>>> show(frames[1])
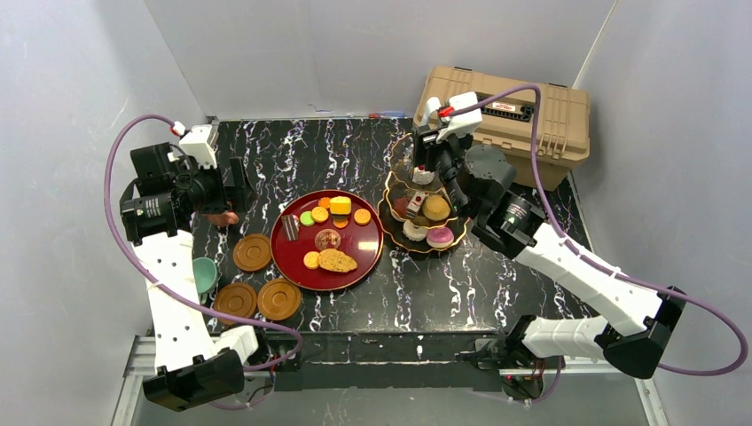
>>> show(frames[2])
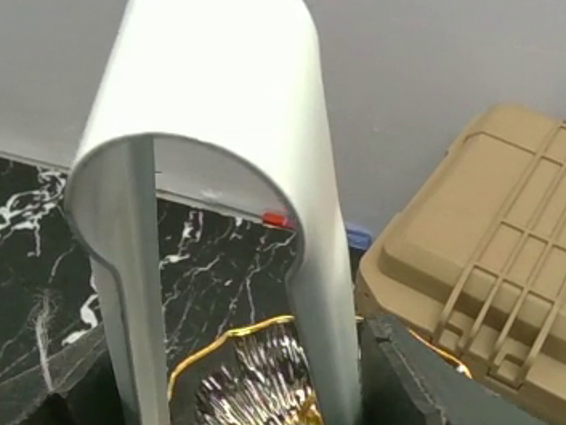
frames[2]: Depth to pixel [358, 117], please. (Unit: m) 0.671
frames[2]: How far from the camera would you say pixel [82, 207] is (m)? 0.090
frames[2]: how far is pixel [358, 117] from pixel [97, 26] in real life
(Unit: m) 0.272
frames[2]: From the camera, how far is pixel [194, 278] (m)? 0.687
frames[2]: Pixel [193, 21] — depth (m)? 0.097
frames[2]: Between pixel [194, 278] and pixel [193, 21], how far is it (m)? 0.601
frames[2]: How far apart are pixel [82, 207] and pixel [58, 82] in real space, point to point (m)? 0.706
